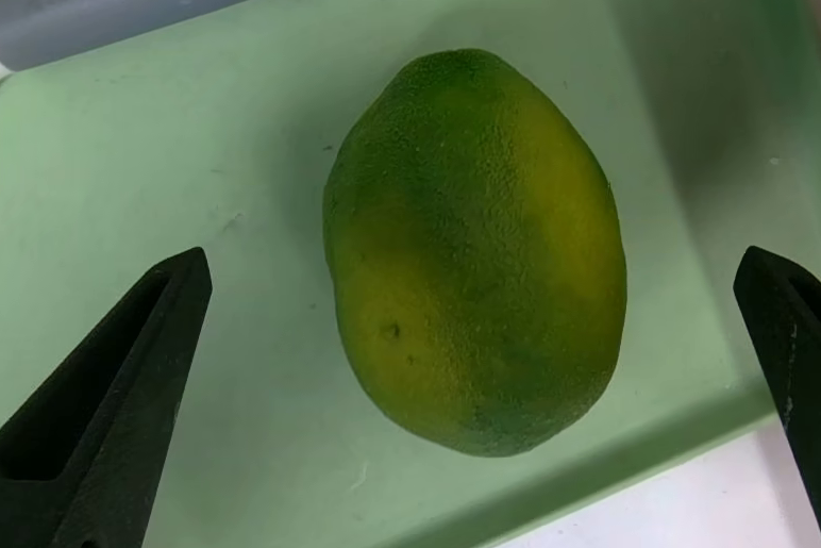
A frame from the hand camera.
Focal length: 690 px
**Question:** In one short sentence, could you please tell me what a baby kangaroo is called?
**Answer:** A baby kangaroo is called a joey.

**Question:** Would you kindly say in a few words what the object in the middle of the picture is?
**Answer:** A piece of fruit

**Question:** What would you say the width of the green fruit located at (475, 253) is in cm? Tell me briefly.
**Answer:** 5.7 centimetres, roughly.

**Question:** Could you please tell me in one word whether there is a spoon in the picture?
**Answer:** No

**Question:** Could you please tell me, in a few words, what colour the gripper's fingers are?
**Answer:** Black

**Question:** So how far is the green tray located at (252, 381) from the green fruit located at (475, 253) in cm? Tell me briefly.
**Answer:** About 9.1 centimetres apart.

